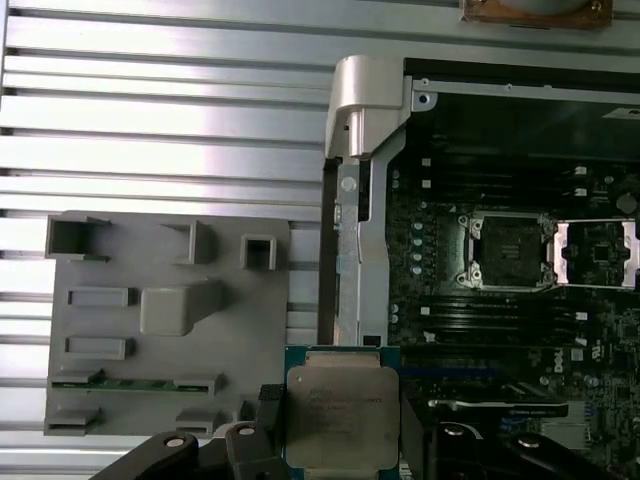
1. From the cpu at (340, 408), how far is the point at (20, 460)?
386 mm
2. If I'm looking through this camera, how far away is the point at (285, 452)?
149 mm
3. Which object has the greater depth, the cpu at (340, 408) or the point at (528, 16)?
The point at (528, 16)
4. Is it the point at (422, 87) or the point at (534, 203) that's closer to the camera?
The point at (422, 87)
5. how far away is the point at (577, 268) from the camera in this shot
378 mm
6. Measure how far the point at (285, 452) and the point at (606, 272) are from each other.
373 mm
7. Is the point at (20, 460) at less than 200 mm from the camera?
No
